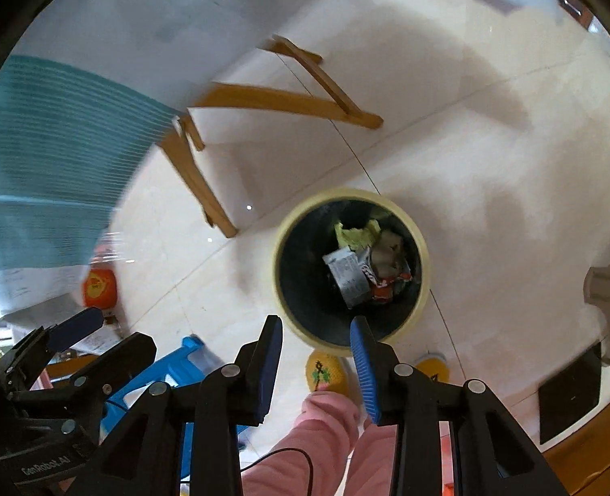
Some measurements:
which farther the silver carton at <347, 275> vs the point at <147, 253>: the point at <147, 253>
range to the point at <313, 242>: 506 mm
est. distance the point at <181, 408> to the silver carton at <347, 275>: 459 mm
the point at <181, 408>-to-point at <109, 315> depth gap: 1082 mm
